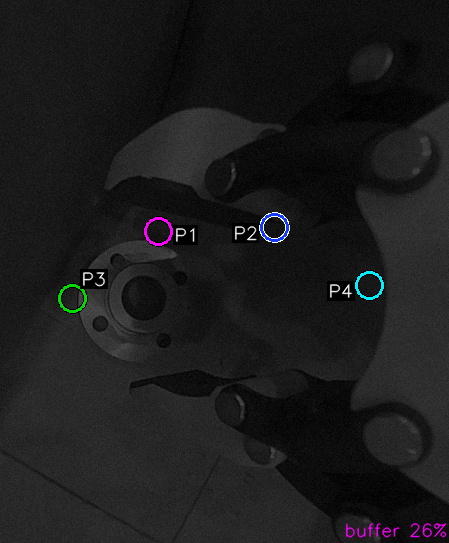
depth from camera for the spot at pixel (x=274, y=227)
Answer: Roughly 21.3cm from the viewpoint.
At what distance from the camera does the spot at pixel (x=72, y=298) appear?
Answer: Somewhere near 16.7cm.
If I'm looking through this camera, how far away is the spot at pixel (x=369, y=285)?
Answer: 22.8cm.
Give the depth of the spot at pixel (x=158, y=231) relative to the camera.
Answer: It's roughly 18.9cm from the lens.
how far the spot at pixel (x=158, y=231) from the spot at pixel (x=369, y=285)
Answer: About 12.1cm apart.
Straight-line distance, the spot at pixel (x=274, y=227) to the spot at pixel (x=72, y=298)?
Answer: I get 11.3cm.
